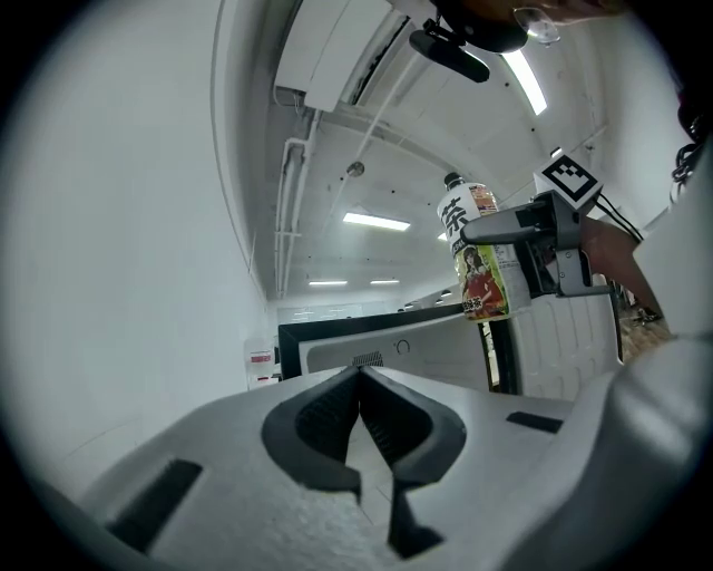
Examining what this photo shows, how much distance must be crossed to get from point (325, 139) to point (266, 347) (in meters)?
2.66

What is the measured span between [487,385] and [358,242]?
15.380 ft

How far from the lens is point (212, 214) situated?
727mm

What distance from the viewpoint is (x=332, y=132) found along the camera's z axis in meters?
1.76

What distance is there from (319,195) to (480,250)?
127.92 inches

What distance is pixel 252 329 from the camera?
210.7 centimetres

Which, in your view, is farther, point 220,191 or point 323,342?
point 220,191

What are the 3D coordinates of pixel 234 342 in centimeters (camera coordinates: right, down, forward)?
(-100.7, 48.9, 117.4)

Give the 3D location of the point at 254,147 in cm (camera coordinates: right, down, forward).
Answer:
(-115.0, -154.4, 141.8)

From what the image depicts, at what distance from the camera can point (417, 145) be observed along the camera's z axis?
6.301ft

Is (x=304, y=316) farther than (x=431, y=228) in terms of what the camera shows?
Yes

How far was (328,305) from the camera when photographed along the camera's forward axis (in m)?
6.12

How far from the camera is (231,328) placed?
113.0cm

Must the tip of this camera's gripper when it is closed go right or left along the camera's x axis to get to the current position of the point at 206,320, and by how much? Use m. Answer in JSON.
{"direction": "left", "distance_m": 0.778}

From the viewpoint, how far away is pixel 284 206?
6.046 ft

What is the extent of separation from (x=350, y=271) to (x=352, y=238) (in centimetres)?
192.3

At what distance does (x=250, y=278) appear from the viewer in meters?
2.12

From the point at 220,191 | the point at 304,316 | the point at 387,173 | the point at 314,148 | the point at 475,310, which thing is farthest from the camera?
the point at 304,316

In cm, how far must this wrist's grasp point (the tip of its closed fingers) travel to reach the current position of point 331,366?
29.8

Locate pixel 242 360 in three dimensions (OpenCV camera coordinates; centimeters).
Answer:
(-108.4, 73.1, 134.1)

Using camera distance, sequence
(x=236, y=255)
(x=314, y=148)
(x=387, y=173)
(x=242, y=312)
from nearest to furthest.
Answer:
1. (x=236, y=255)
2. (x=242, y=312)
3. (x=314, y=148)
4. (x=387, y=173)

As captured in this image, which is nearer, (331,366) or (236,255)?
(331,366)

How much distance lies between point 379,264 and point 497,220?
6243 millimetres

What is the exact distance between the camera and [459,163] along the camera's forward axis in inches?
87.28

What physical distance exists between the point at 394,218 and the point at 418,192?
2.948 feet

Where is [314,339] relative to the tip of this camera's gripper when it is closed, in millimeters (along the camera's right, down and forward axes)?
(-56, 12, 78)

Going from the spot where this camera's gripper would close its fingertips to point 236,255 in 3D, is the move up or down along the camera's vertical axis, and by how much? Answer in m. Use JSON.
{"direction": "up", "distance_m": 0.316}
